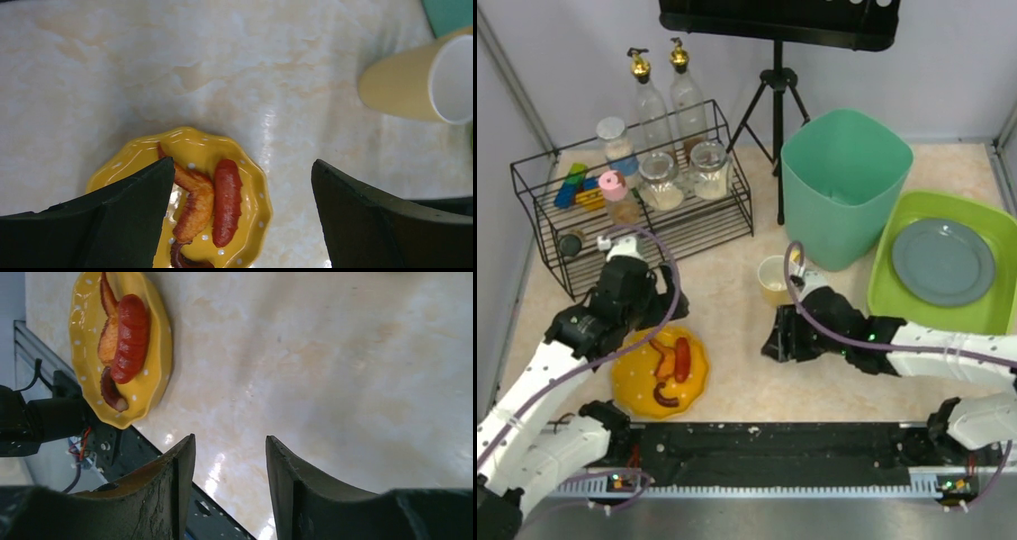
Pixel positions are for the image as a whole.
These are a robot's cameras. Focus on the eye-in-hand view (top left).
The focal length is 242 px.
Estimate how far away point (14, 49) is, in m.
0.21
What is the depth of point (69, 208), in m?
0.07
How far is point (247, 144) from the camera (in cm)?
28.2
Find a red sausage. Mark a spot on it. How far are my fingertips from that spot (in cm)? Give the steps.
Where the fingertips would meet: pixel (240, 165), depth ≈ 14.9 cm
Red sausage: pixel (227, 201), depth ≈ 24.5 cm
Ahead = object depth - fingertip depth = 24.5 - 14.9 = 9.6 cm
Right of the fingertips ≈ -1.3 cm
Down from the fingertips ≈ 4.9 cm
Total distance = sqrt(ahead^2 + right^2 + down^2) = sqrt(9.6^2 + (-1.3)^2 + 4.9^2) = 10.9 cm
